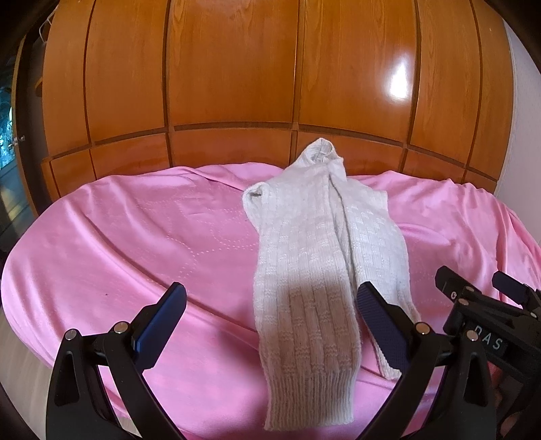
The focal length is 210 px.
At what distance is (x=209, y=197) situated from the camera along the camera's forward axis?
43.4cm

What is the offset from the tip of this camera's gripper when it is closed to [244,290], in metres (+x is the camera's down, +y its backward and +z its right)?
(0.048, -0.126, -0.033)

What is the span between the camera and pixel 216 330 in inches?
8.09

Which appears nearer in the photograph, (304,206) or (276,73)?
(304,206)

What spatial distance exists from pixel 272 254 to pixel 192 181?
340 millimetres

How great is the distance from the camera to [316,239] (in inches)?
10.41

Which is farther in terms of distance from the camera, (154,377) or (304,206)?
(304,206)

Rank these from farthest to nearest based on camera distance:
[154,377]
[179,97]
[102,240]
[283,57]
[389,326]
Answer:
[179,97], [283,57], [102,240], [154,377], [389,326]

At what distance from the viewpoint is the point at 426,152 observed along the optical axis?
0.55 m

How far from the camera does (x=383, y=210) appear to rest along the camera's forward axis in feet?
1.24

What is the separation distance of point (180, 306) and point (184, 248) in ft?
0.73

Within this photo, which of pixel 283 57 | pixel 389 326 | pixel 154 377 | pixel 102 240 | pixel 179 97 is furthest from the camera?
pixel 179 97

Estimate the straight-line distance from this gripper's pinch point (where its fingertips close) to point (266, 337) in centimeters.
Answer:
9.8

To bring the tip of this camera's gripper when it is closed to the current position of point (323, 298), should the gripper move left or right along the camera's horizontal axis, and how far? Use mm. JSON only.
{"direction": "right", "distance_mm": 58}

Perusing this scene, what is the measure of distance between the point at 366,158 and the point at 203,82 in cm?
56.1

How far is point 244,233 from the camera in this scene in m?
0.34

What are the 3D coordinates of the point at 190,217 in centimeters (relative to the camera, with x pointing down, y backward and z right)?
(-1.7, -36.7, -14.9)

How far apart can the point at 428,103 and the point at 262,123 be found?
576mm

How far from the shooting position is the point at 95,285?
0.695 ft

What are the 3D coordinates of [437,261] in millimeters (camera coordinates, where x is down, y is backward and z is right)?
(63, -279, 299)

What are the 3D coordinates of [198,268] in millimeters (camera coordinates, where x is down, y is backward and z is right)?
(58, -272, -99)

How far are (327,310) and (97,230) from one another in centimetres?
42.6

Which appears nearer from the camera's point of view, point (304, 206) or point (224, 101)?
point (304, 206)

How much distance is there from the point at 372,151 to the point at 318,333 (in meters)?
0.60

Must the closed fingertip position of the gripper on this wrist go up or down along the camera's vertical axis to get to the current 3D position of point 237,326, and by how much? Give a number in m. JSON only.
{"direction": "down", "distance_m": 0.076}

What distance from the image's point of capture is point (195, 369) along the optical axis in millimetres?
170

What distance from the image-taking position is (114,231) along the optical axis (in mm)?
311
